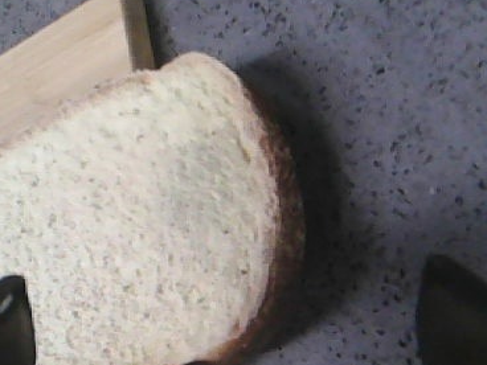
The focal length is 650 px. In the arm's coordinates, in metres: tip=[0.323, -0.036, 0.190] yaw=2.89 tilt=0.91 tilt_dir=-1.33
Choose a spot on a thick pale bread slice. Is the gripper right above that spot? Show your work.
Thick pale bread slice: pixel (144, 210)
Where the gripper would land: (393, 349)
Error right in the picture ≈ -0.062 m
Error up in the picture ≈ 0.043 m
Picture right, in the arm's axes = (cos(yaw), sin(yaw)) = (cos(2.89), sin(2.89)) = (-0.969, 0.249)
Picture up, in the arm's axes = (-sin(yaw), cos(yaw)) = (-0.249, -0.969)
Move = error right · picture right + error up · picture up = -0.062 · (-0.969, 0.249) + 0.043 · (-0.249, -0.969) = (0.049, -0.057) m
Goal = tip + move = (0.323, -0.036) + (0.049, -0.057) = (0.372, -0.093) m
Distance to move = √(0.049² + (-0.057)²) = 0.075 m
Lined up (within 0.02 m)? 0.075 ≥ 0.02, so no
